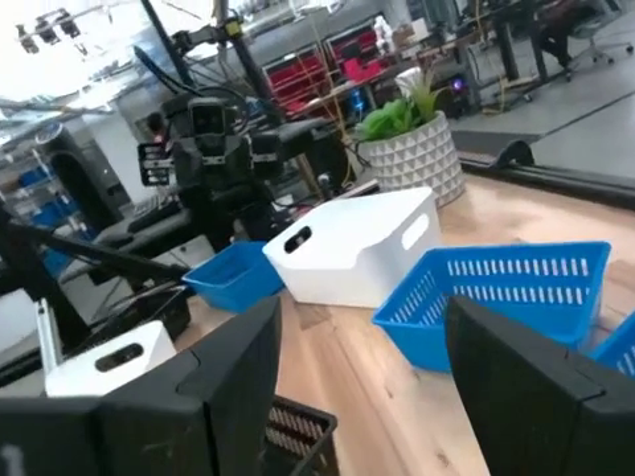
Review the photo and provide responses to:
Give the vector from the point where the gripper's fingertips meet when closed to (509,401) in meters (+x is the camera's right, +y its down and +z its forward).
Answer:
(0.023, 0.010, -0.033)

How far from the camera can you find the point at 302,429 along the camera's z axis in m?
0.29

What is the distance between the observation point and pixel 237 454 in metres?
0.07

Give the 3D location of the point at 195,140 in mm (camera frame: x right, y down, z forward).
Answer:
(-163, -130, 572)

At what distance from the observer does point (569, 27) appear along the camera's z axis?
151.70 inches

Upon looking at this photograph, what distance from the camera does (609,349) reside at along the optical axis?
226mm

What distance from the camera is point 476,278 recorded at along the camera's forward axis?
38.9 centimetres

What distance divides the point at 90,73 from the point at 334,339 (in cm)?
387.3

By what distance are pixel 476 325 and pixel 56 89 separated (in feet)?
13.64

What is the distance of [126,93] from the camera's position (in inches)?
137.66

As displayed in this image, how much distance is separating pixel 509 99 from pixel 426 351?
4200 mm

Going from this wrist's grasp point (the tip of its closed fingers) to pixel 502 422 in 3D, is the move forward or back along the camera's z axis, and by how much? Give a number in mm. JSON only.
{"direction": "back", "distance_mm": 30}

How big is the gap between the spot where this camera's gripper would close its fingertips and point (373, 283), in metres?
0.34

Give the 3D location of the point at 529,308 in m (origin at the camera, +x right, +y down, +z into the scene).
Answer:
(0.177, 0.059, 0.353)

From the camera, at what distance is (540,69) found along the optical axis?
3.93 meters

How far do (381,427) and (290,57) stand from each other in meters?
3.69

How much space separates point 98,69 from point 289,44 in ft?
5.18

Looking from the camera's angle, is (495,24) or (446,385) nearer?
(446,385)

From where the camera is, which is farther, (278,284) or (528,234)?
(278,284)

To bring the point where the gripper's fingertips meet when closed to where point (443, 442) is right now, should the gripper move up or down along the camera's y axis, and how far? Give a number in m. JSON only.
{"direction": "down", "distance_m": 0.115}

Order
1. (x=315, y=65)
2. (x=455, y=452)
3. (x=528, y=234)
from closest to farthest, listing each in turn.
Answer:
(x=455, y=452)
(x=528, y=234)
(x=315, y=65)

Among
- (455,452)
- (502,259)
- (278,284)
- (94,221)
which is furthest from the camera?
(94,221)

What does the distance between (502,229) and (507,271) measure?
0.14 metres

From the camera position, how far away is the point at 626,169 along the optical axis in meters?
2.15

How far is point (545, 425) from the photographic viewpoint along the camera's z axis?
0.07m

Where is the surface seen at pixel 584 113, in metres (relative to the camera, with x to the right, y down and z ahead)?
(1.908, -0.894, 3.013)

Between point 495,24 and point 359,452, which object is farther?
point 495,24
